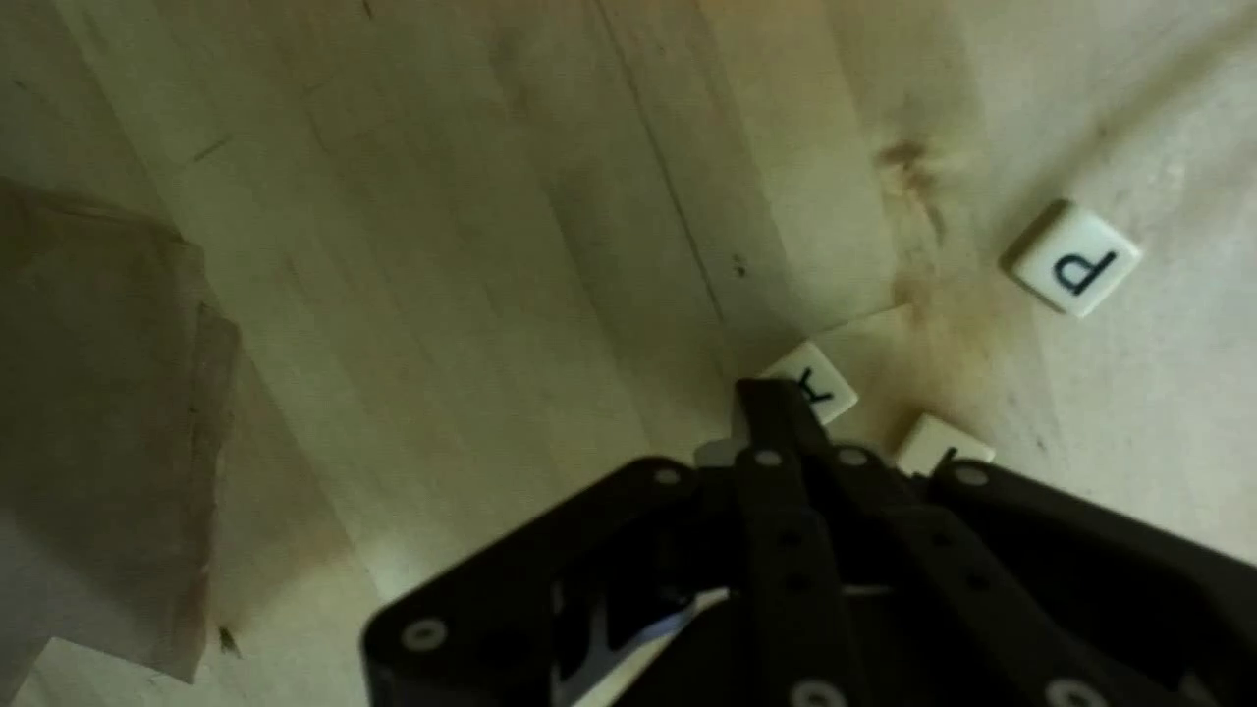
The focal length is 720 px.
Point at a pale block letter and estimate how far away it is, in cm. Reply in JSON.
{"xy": [830, 387], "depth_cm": 16.8}
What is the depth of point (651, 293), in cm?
17.1
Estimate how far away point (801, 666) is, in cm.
7.2
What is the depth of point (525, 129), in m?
0.163
